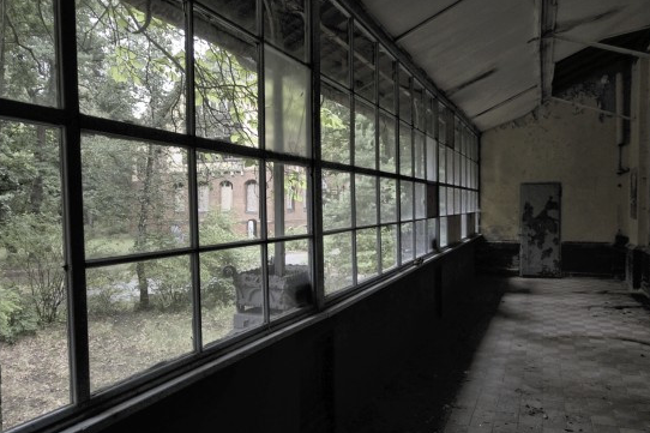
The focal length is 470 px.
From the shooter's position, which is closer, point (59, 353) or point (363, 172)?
point (59, 353)

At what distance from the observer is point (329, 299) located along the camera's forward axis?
3038 mm

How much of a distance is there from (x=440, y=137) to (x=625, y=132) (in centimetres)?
451

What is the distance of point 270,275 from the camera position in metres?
2.49

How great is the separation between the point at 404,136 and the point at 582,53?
5.14 meters

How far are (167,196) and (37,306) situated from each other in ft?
1.80

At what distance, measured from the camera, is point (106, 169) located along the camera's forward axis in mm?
1590

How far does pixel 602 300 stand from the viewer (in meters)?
7.25

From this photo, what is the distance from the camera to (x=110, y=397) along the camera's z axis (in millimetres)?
1531

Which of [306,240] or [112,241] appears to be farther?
[306,240]

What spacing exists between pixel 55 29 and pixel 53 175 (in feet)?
1.39

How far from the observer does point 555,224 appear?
9682 mm

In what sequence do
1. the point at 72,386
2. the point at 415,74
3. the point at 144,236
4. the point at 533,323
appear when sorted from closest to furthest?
the point at 72,386 < the point at 144,236 < the point at 415,74 < the point at 533,323

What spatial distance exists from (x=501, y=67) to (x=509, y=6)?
6.69 ft

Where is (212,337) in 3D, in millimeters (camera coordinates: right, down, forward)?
(-473, 514, 2027)

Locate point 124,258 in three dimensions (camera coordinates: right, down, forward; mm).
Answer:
(-655, 138, 1575)

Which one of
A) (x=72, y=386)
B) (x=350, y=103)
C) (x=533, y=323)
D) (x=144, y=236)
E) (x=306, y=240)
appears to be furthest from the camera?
(x=533, y=323)

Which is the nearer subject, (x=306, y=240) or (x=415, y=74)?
(x=306, y=240)

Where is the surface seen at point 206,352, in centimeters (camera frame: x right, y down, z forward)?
(-48, 55, 194)

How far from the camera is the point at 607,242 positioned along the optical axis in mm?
9382

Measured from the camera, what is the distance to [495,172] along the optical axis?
10170 mm

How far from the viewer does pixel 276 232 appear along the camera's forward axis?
2534 millimetres

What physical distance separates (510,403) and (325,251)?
1911 millimetres
